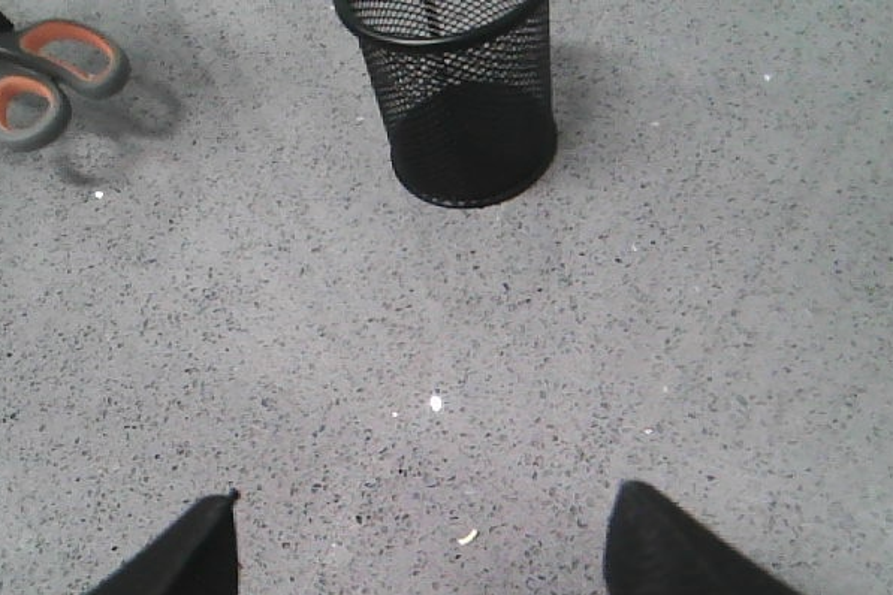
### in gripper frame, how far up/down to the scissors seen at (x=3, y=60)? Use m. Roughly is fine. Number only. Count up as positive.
0.07

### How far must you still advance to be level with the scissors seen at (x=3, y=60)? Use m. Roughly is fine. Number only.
0.31

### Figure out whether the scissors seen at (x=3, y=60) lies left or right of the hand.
left

